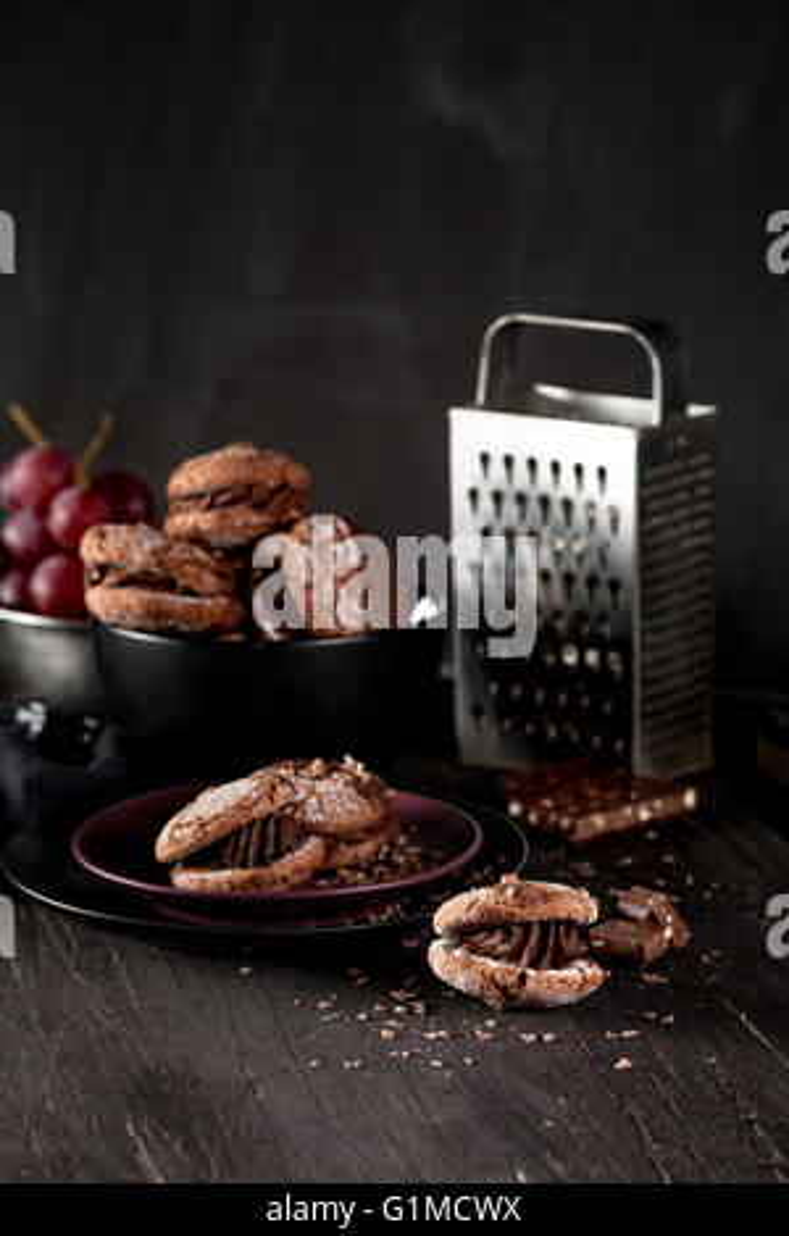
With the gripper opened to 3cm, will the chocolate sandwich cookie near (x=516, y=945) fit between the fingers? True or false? False
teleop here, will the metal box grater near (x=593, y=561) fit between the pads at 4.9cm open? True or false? False
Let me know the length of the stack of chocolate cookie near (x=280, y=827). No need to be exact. 9cm
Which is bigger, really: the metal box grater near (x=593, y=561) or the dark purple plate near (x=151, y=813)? The metal box grater
